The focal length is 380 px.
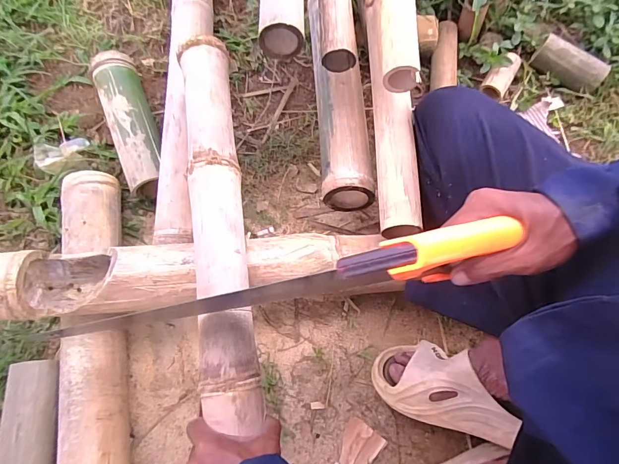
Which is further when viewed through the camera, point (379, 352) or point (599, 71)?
point (599, 71)

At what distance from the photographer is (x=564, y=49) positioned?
75.7 cm

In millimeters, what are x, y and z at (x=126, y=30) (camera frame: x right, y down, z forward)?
(-394, -435, 830)

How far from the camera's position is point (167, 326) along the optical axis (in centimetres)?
62.6

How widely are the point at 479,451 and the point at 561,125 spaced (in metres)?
0.62

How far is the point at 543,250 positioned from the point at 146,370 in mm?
559

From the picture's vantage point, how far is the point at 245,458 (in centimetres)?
36.3

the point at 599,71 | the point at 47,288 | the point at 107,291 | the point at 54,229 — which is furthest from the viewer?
the point at 599,71

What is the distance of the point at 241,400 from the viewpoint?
0.40 metres

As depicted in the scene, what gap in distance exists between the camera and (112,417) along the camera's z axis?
50.4 centimetres

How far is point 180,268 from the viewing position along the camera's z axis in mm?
507

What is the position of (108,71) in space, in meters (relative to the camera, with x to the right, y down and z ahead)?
(-0.368, -0.295, 0.706)

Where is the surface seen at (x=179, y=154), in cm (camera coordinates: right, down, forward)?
(-21.3, -12.6, 63.0)

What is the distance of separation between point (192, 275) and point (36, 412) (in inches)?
10.58

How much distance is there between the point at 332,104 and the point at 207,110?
21.1 centimetres

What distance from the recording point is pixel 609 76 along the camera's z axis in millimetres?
764

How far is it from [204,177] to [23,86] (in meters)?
0.57

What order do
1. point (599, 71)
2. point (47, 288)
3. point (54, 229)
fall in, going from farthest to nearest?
1. point (599, 71)
2. point (54, 229)
3. point (47, 288)

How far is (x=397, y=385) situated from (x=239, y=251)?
0.29m

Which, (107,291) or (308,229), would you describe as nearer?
(107,291)

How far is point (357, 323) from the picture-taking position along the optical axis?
631 millimetres

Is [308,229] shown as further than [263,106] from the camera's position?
No

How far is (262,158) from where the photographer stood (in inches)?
29.79
